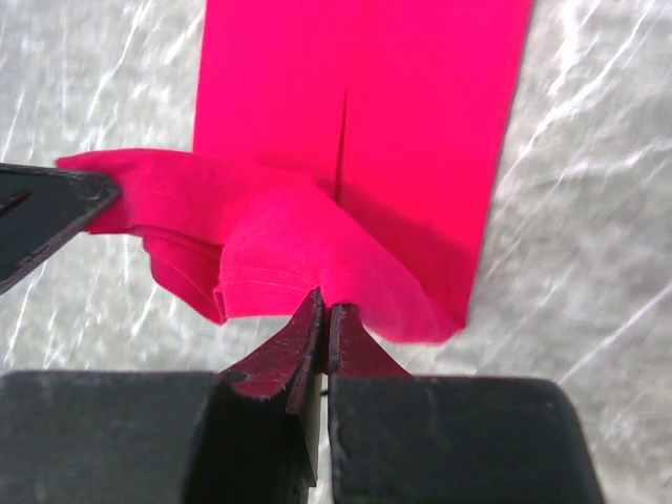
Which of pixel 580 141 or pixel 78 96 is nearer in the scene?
pixel 580 141

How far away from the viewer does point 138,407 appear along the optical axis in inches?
1.26

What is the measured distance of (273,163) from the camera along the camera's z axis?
11.62 inches

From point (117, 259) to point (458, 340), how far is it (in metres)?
0.311

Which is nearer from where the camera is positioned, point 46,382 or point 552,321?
point 46,382

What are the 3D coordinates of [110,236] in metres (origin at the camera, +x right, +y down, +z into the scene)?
(-0.216, -0.012, 0.380)

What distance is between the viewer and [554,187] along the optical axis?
0.774 feet

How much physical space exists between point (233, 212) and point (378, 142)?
107 mm

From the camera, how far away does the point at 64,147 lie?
388 mm

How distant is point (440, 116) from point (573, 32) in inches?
3.19

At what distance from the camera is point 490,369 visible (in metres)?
0.264

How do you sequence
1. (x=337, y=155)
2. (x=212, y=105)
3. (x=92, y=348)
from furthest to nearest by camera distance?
(x=92, y=348) → (x=212, y=105) → (x=337, y=155)

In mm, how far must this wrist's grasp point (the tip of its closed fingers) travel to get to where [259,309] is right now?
48

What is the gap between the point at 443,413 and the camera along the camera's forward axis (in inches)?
1.25

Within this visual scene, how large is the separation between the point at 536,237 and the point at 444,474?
0.241 meters

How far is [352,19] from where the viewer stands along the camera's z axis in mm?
263

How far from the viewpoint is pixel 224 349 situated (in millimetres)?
346

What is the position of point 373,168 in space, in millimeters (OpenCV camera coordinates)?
(19, -53, 269)

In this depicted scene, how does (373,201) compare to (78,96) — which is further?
(78,96)

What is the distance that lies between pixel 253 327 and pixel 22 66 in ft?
1.123

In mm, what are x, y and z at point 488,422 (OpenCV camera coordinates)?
(11, 13, 31)

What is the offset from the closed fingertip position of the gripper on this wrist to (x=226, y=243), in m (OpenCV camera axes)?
(-0.051, -0.022, 0.050)

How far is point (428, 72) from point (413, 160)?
0.052 metres

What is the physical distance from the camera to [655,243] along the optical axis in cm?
22.1

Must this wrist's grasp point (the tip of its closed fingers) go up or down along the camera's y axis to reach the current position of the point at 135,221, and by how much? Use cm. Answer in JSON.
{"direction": "up", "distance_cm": 3.3}

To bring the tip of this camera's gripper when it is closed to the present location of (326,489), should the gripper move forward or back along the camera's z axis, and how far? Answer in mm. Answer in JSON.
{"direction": "back", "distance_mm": 71}

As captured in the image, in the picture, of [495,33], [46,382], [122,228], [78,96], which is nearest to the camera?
[46,382]
